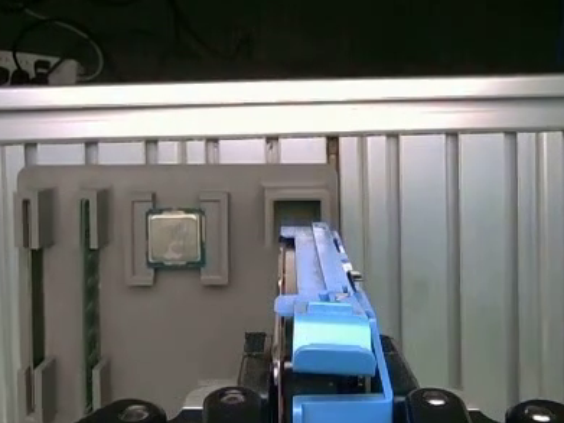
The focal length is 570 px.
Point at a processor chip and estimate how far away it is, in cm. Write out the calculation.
Location: (176, 231)
Edge pixels: (175, 210), (175, 266)
Size in pixels = 266 - 210 = 56 px
Real size ≈ 3.5 cm
Distance from the camera = focal length · real size / size in pixels = 570 · 3.5 / 56 = 35.6 cm
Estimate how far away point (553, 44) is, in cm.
122.6
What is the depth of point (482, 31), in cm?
122.1
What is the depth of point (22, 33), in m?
1.200
